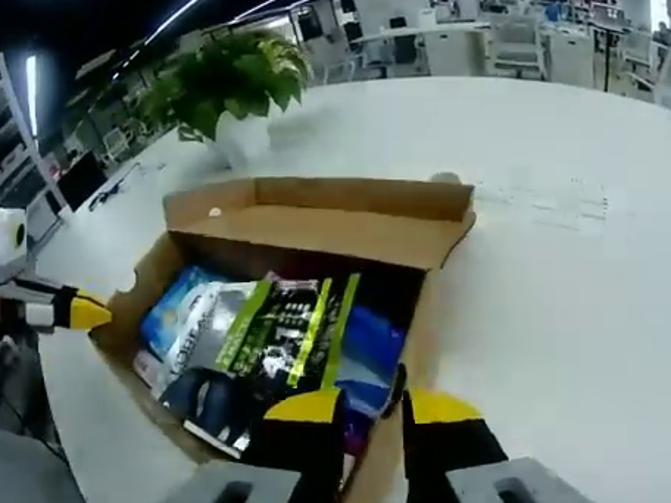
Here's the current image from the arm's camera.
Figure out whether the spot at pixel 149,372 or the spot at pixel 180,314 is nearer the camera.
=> The spot at pixel 149,372
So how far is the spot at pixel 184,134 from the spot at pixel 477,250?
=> 0.59 metres
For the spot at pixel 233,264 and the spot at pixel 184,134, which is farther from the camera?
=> The spot at pixel 184,134
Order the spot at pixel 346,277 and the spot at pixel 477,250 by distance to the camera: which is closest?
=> The spot at pixel 346,277
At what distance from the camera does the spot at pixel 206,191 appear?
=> 0.36 metres
